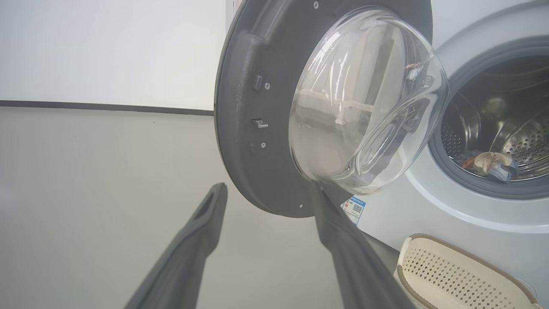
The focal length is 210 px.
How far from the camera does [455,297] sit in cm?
57.2

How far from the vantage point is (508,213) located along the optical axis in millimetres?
475

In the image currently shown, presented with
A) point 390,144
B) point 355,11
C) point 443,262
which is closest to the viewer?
point 355,11

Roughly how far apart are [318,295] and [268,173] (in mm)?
431

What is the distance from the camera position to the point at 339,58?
0.253m

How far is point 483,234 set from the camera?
0.509 metres

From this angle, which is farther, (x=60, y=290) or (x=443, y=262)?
(x=443, y=262)

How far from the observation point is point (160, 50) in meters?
1.422

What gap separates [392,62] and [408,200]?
465 millimetres

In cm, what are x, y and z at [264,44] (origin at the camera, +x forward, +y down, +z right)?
(22.5, -13.1, -1.2)

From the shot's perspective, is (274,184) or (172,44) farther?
(172,44)

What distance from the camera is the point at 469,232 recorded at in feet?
1.732

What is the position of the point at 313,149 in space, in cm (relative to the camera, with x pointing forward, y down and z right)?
(30.3, -2.3, 5.5)

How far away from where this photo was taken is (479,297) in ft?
1.743

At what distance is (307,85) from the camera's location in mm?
260

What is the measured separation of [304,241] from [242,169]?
1.672 ft

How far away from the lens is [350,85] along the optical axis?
0.857 feet

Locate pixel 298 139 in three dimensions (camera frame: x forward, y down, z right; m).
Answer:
(0.299, -0.037, 0.033)

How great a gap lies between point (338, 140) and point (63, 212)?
2.883ft

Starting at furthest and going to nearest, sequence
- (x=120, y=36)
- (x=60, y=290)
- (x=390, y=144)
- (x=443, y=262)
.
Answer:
(x=120, y=36)
(x=443, y=262)
(x=60, y=290)
(x=390, y=144)

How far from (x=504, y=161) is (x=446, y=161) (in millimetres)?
147

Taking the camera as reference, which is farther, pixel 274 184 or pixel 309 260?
pixel 309 260

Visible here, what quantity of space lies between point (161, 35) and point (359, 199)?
5.376 ft
